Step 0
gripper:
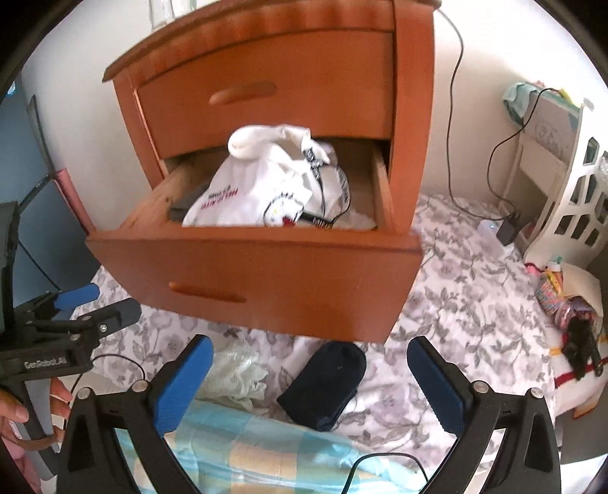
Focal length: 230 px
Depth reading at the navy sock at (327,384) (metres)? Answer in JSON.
{"result_m": 0.313}
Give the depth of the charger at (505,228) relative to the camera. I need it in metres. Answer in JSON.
{"result_m": 0.407}
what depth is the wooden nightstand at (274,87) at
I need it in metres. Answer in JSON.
{"result_m": 0.227}
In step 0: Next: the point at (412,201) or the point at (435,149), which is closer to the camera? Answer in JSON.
{"result": "point at (412,201)"}
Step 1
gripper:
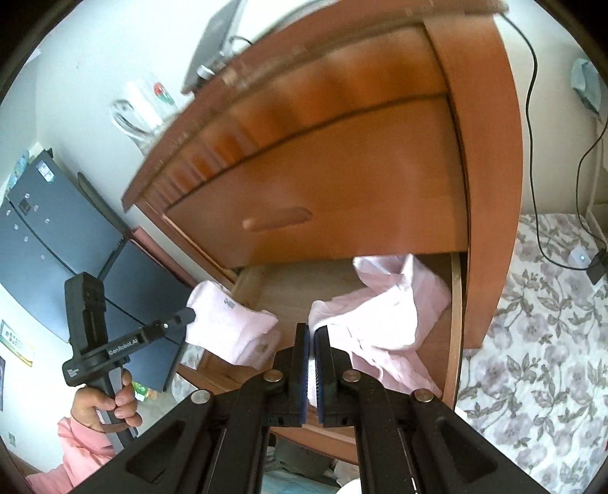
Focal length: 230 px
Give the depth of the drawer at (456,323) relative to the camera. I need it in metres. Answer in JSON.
{"result_m": 0.189}
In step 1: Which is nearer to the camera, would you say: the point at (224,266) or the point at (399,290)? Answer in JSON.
{"result": "point at (399,290)"}
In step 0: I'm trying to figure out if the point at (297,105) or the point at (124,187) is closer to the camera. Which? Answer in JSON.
{"result": "point at (297,105)"}
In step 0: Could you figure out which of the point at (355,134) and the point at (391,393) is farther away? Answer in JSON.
{"result": "point at (391,393)"}
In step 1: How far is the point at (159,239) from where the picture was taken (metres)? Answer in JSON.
{"result_m": 1.394}
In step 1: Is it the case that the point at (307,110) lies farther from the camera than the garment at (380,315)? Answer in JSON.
{"result": false}
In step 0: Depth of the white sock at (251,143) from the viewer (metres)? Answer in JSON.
{"result_m": 0.268}
